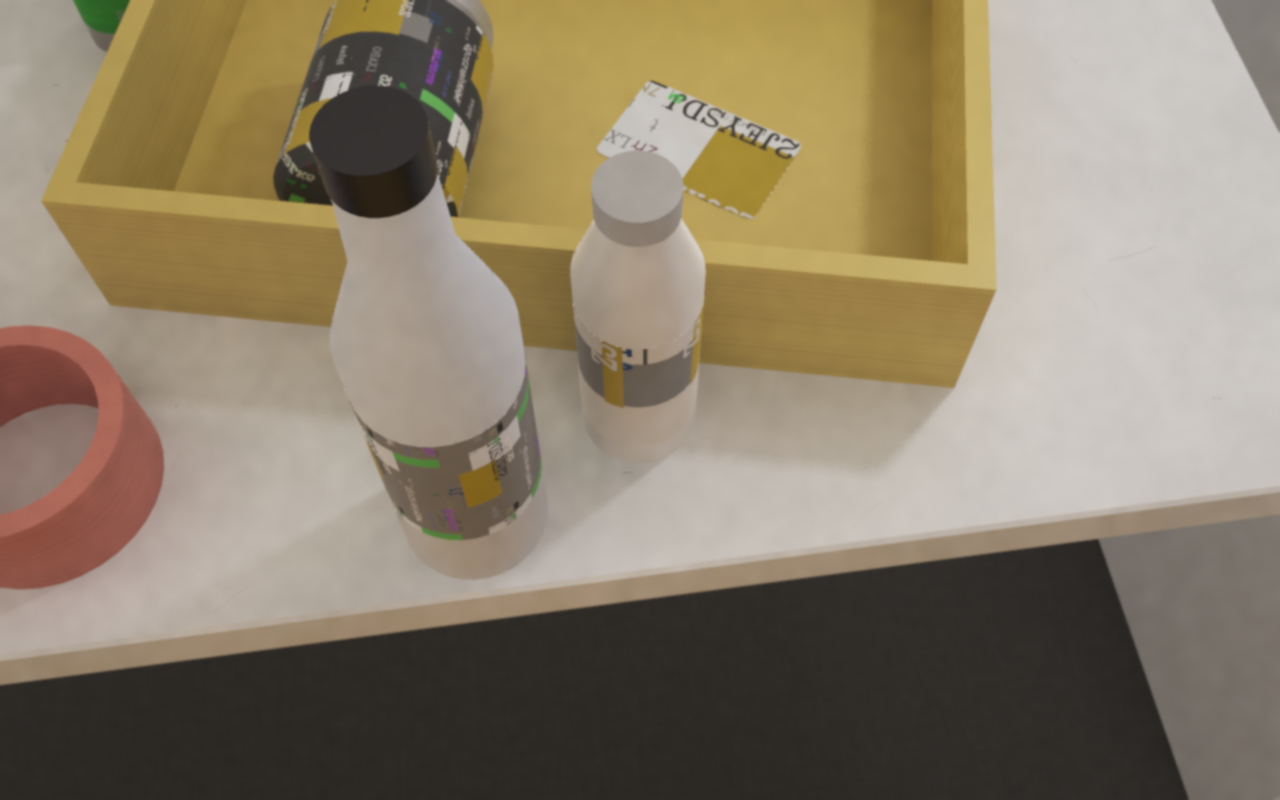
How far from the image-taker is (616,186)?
407 mm

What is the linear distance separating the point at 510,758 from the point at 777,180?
0.971 meters

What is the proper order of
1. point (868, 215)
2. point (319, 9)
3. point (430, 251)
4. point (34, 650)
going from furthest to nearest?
1. point (319, 9)
2. point (868, 215)
3. point (34, 650)
4. point (430, 251)

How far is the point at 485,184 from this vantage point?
1.964 ft

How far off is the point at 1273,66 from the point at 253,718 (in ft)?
4.013

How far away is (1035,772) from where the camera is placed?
1391 millimetres

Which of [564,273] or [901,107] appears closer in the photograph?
[564,273]

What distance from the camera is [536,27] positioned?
650 millimetres

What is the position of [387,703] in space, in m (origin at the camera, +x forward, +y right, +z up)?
(1.431, -0.288, -0.347)

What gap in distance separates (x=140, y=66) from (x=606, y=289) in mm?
266

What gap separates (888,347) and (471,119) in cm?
20.8

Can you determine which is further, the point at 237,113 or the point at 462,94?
the point at 237,113

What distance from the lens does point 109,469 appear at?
0.478 meters

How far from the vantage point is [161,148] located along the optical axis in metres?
0.580

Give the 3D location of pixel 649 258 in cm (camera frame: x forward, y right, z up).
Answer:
(41.8, 0.3, 4.7)

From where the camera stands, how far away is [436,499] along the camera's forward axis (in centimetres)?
43.7

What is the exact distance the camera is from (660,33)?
2.125ft
